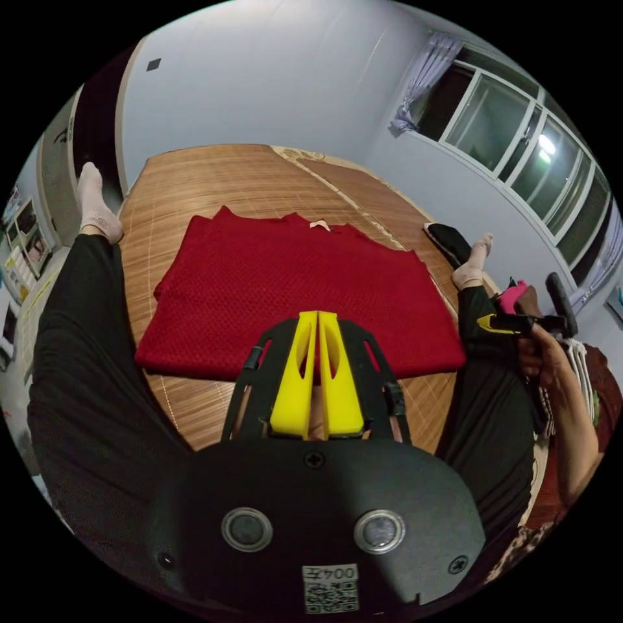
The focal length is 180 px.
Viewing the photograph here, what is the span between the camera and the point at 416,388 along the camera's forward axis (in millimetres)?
306

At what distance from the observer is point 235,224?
0.36 meters

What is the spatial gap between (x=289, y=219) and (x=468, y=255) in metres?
0.85

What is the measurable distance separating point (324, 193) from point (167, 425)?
0.83 metres

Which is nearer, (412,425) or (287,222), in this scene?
(412,425)

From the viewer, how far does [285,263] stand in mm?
345

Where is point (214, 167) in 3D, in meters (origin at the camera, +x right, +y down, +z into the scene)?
(-0.453, -0.683, 0.583)

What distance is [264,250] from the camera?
348 mm

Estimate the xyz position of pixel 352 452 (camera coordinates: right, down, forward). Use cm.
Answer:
(1.2, 4.2, 4.7)

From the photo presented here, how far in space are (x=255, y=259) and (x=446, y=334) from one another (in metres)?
0.46

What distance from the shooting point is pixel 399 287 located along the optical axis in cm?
41.7

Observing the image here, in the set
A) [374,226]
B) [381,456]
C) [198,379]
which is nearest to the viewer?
[381,456]

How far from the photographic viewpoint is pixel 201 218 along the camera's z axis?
1.087 feet

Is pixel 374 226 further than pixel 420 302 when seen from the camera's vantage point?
Yes

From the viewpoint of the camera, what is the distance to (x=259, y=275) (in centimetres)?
31.0

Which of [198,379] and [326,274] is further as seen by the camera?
[326,274]

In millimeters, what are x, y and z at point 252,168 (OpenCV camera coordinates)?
(-281, -685, 644)

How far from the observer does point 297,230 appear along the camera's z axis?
1.402ft

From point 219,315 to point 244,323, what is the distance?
0.04 m

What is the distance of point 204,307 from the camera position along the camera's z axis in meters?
0.24

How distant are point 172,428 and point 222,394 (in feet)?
0.28

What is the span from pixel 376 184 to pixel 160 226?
1.34 metres

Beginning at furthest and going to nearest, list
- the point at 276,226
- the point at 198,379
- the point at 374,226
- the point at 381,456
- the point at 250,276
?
the point at 374,226, the point at 276,226, the point at 250,276, the point at 198,379, the point at 381,456
